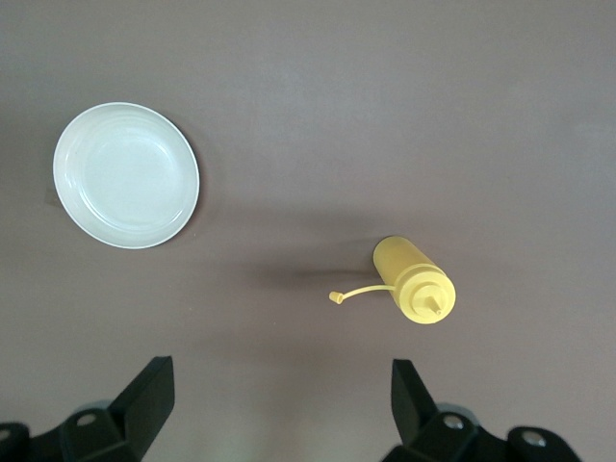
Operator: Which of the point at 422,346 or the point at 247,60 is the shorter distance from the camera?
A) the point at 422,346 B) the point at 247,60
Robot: B
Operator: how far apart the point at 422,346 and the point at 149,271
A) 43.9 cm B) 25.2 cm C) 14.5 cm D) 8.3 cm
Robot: A
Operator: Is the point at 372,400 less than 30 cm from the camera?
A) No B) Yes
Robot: A
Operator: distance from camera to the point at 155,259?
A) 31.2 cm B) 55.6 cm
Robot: B
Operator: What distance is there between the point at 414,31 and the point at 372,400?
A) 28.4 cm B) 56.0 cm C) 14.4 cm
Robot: B
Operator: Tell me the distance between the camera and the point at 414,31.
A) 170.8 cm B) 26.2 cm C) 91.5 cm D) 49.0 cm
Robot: D
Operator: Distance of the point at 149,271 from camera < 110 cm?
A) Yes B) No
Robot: A
